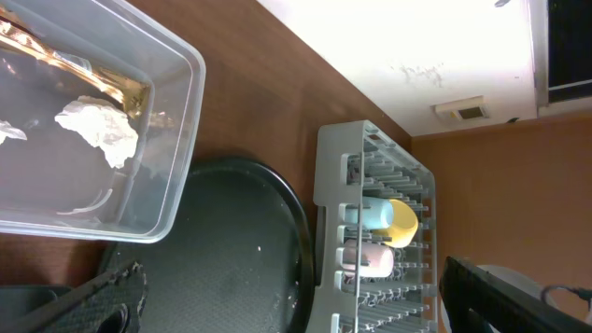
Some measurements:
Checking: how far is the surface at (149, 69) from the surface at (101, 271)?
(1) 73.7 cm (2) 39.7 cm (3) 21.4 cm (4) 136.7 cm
(3)

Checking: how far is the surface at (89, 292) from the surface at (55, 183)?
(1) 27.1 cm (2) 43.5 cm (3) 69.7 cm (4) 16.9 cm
(1)

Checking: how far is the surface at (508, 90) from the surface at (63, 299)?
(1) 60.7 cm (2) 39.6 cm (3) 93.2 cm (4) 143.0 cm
(3)

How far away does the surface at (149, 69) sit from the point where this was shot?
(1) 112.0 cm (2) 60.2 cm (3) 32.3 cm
(3)

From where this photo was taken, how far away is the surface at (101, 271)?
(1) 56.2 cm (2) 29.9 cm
(2)

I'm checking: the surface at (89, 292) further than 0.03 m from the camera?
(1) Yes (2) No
(1)

